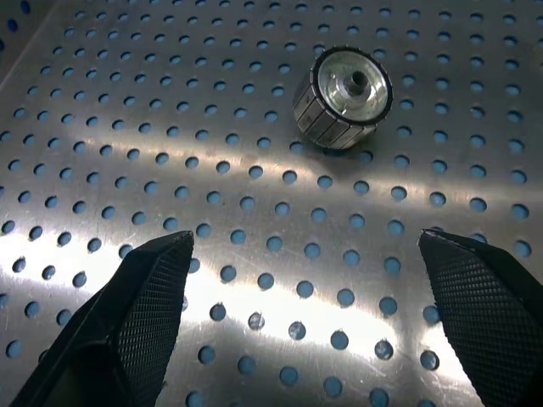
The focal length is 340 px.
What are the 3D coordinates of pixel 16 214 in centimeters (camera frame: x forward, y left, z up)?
(17.2, 12.9, -0.6)

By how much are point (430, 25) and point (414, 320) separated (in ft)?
0.58

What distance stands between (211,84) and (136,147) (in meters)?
0.06

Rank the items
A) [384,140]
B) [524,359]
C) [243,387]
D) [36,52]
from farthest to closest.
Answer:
[36,52]
[384,140]
[243,387]
[524,359]

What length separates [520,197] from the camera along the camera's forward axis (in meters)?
0.16

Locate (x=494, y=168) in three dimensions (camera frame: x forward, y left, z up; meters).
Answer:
(0.166, -0.114, 0.018)

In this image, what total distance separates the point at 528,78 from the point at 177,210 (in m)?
0.20

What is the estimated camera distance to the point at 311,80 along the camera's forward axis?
0.514 ft

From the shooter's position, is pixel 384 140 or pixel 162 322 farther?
pixel 384 140

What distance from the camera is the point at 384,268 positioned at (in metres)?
0.15

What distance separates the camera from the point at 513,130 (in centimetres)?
17.3

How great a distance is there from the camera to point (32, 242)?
0.543 feet

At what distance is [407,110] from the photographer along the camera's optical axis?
0.599 ft

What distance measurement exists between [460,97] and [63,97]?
0.763 ft

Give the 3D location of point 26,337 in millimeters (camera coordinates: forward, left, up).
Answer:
(147, 105, -59)

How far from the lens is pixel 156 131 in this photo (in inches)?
7.41

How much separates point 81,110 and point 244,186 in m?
0.11

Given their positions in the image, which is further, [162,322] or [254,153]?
[254,153]

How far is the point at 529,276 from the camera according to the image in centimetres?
7.1

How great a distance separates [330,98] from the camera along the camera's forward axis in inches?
6.22

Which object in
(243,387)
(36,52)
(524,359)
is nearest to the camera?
(524,359)

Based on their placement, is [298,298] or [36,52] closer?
[298,298]

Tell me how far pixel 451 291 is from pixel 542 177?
0.12 m
